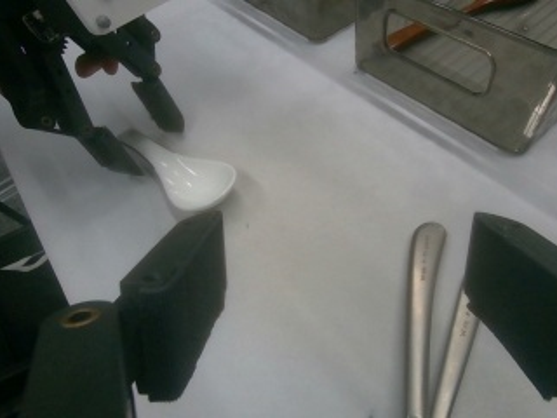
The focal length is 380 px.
Q: How far into the scene is the spoon at column 190, row 178, counting from the camera in cm? No need to be exact. Answer in a sentence.
A: The estimated depth of the spoon at column 190, row 178 from the camera is 26 centimeters.
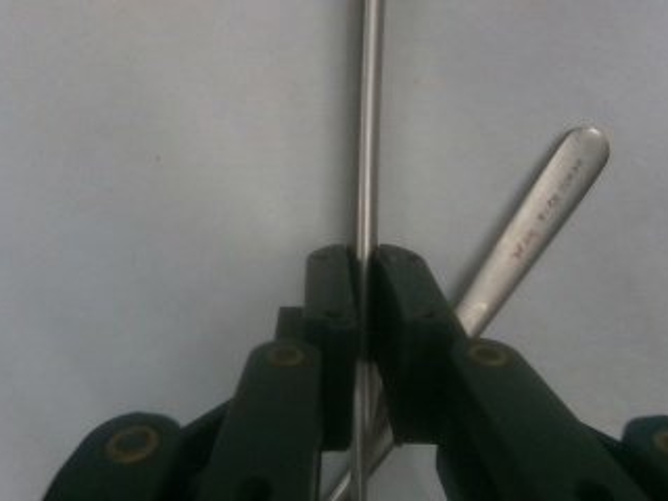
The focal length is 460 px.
Q: How far into the scene is the thin silver metal utensil handle at column 366, row 126, counting from the camera in cm? No need to be exact. Answer in a sentence.
A: The estimated depth of the thin silver metal utensil handle at column 366, row 126 from the camera is 11 centimeters.
